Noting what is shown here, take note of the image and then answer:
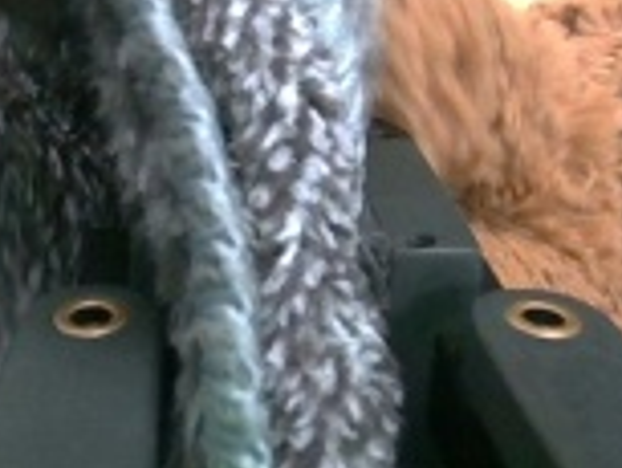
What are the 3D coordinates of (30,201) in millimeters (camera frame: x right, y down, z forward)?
(-32, -4, 97)

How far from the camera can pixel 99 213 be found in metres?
0.098

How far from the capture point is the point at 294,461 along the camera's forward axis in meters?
0.073

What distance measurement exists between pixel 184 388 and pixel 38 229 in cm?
3.5

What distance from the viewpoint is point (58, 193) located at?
0.321ft

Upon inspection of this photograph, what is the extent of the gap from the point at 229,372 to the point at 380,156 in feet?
0.130

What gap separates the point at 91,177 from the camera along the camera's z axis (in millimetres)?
99

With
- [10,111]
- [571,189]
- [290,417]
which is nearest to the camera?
[290,417]

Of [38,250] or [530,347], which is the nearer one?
[530,347]

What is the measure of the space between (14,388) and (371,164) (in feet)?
0.159

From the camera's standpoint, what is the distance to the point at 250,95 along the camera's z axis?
3.14 inches

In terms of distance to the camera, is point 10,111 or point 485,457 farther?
point 10,111

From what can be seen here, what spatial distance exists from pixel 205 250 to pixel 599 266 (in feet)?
0.308

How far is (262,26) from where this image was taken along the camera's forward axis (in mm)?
81

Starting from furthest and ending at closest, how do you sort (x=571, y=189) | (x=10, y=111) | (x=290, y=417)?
(x=571, y=189) → (x=10, y=111) → (x=290, y=417)

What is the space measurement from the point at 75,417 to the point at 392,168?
0.049 metres

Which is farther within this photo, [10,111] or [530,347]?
[10,111]

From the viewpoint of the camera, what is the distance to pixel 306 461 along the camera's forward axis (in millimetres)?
73

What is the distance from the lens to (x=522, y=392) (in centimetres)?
6.9

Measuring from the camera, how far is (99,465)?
6.0 centimetres

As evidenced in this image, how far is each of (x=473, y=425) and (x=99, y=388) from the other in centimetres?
3.2

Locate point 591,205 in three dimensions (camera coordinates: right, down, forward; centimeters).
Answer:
(4.6, -0.5, 15.4)

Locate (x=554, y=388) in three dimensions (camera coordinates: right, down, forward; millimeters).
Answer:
(18, 12, 70)
